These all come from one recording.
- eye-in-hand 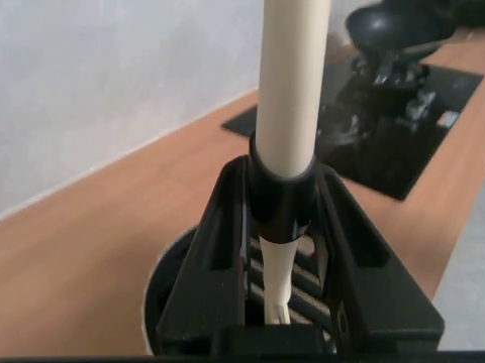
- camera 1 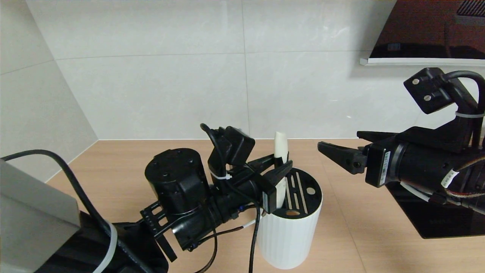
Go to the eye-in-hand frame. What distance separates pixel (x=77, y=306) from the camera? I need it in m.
0.415
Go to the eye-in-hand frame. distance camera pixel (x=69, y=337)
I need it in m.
0.382
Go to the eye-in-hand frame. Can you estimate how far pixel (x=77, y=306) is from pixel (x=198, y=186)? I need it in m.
0.284
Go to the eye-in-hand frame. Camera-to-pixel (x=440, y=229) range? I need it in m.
0.399
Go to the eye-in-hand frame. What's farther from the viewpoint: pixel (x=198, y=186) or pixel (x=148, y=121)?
pixel (x=148, y=121)
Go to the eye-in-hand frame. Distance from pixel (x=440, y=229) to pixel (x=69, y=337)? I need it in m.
0.465
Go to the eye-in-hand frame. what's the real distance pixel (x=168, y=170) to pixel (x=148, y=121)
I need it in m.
0.164
